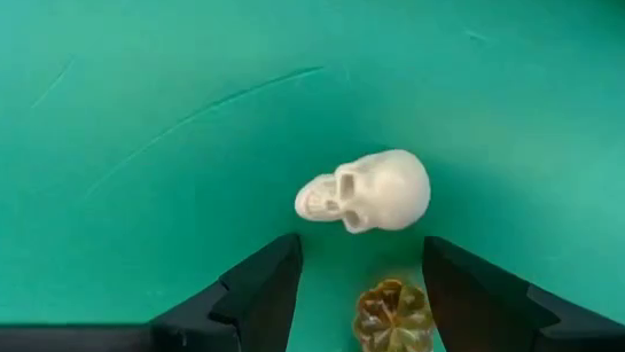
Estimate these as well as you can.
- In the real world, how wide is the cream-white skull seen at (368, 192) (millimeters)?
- Looks like 19mm.
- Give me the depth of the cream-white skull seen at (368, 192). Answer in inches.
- 3.7in, roughly.
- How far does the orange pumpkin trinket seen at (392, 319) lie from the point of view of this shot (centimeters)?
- Approximately 10.2cm.
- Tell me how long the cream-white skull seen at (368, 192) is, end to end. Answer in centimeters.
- Best guess, 3.5cm.
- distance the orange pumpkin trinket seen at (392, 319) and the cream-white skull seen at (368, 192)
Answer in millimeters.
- ~37mm
